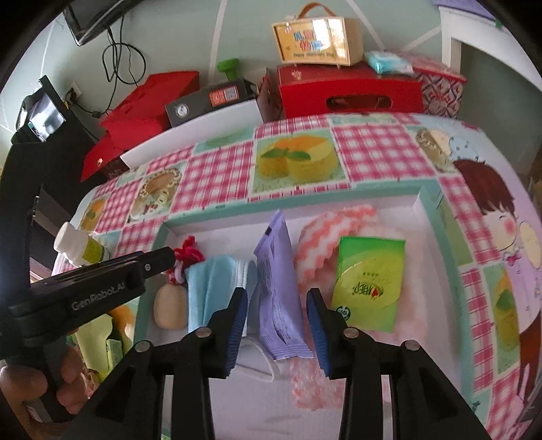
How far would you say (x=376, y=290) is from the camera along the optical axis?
0.122m

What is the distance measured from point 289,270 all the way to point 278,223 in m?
0.039

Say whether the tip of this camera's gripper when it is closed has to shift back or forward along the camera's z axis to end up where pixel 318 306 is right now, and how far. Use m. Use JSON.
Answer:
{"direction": "back", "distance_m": 0.030}

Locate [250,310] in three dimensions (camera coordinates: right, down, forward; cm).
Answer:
(-2.0, 5.9, 16.2)

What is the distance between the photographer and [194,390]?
47 millimetres

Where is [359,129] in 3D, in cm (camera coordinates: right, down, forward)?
(13.1, -16.8, 27.1)

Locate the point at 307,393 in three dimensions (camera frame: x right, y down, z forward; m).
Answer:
(0.025, 0.117, 0.125)

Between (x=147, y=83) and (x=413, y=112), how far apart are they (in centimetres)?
76.2

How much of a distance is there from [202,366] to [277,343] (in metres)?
0.081

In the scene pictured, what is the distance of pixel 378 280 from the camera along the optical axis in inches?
4.84

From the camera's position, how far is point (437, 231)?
0.147m

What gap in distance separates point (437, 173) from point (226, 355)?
0.975 ft

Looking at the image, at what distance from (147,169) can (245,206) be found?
31.8 cm

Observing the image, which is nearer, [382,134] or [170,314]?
[170,314]

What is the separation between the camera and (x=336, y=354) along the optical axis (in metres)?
0.069

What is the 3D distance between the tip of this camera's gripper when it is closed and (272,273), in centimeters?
2.2

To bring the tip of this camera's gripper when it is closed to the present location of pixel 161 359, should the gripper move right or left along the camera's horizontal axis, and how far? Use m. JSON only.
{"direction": "left", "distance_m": 0.046}

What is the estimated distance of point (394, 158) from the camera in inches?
9.00

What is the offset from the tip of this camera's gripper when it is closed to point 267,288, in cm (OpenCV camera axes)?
(-0.7, 0.3, 3.0)

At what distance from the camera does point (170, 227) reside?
9.15 inches

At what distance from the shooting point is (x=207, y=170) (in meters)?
0.305

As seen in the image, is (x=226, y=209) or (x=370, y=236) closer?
(x=370, y=236)

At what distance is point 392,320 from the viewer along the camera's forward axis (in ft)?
0.378

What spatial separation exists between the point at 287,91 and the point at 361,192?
315 millimetres

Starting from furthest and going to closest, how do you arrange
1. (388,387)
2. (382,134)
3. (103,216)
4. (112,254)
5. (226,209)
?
1. (103,216)
2. (112,254)
3. (382,134)
4. (226,209)
5. (388,387)

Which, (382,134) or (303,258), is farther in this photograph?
(382,134)

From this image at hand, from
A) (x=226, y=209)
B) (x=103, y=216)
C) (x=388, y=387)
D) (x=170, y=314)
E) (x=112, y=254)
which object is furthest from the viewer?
(x=103, y=216)
